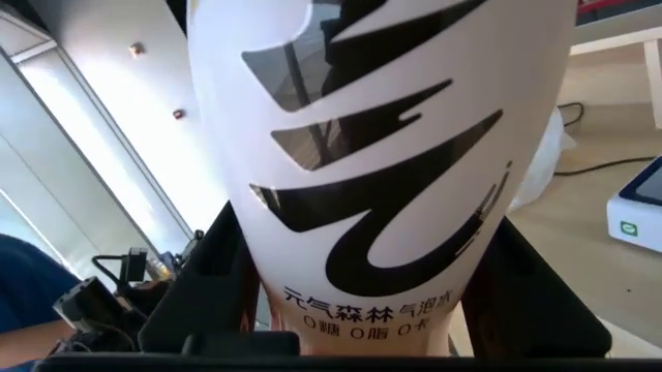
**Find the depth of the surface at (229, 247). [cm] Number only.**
9.0

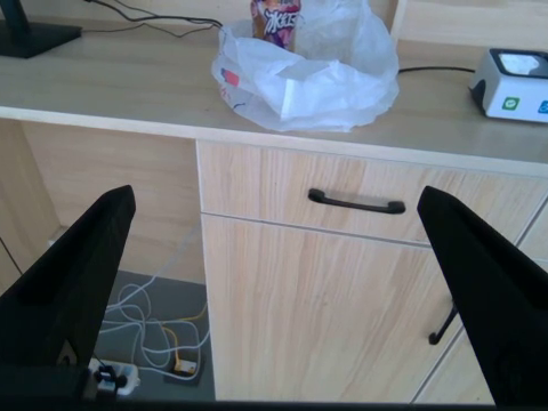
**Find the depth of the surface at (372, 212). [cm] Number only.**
48.2

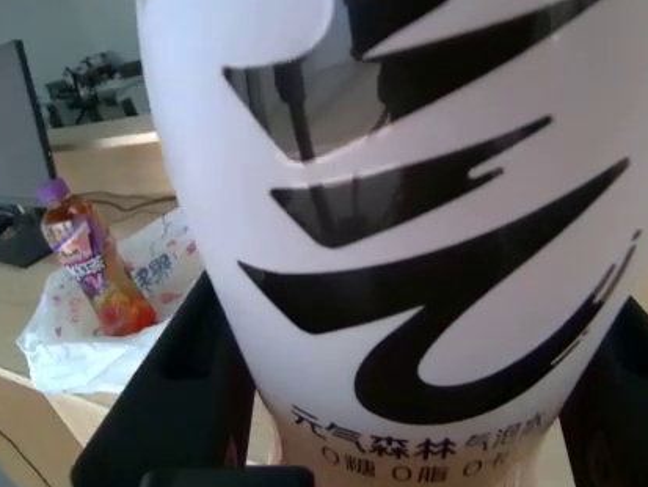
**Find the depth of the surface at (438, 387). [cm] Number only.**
7.2

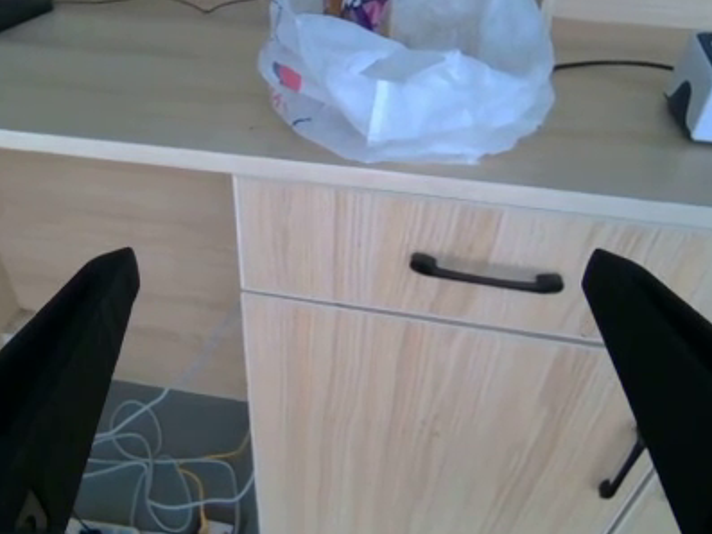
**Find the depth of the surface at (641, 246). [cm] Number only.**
43.9

